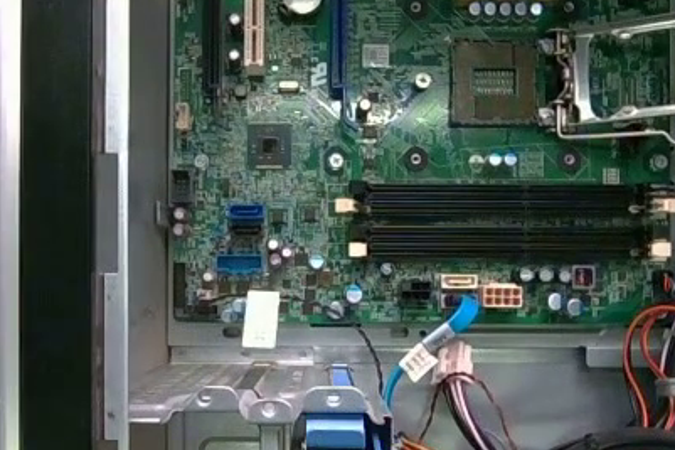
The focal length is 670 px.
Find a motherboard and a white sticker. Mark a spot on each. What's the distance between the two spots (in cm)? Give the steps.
Motherboard: pixel (426, 95), depth ≈ 32.5 cm
White sticker: pixel (258, 321), depth ≈ 26.8 cm
Gap across the image ≈ 13.3 cm
Depth gap = 32.5 − 26.8 = 5.7 cm
Distance = √(gap across the image² + depth gap²) = √(13.3² + 5.7²) = 14.5 cm
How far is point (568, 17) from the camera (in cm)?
32.2
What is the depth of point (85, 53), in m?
0.171
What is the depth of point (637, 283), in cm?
32.2
